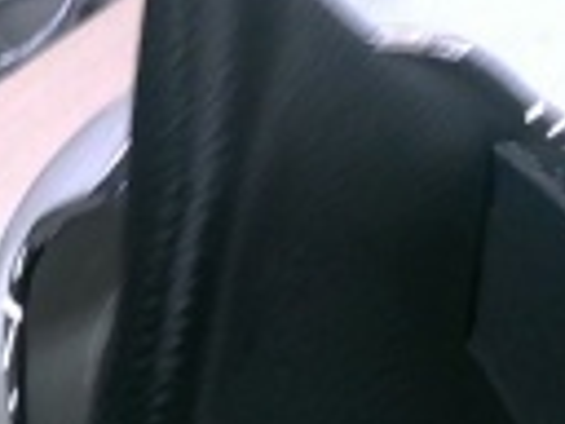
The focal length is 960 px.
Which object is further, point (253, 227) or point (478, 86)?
point (478, 86)

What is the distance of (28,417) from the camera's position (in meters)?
0.15

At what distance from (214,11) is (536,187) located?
0.04 m

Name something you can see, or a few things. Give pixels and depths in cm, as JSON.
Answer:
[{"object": "bowl", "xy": [41, 253], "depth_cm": 15.1}]

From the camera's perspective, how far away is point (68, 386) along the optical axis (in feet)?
0.49

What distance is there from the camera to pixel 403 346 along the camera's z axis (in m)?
0.14

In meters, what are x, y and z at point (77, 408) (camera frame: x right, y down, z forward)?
(-0.032, 0.031, 0.148)

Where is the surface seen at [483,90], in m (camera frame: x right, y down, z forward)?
(0.036, -0.022, 0.181)

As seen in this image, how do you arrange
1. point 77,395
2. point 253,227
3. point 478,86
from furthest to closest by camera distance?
point 478,86 → point 77,395 → point 253,227

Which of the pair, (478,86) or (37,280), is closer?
(37,280)

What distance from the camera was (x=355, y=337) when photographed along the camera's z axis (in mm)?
140

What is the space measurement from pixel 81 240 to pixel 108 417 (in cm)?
5.1

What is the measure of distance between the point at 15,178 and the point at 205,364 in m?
0.23

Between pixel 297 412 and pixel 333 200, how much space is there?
30 millimetres

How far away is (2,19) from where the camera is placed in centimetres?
123.8

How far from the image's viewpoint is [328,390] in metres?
0.14

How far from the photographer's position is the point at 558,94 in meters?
0.33

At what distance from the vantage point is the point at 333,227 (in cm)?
13.7
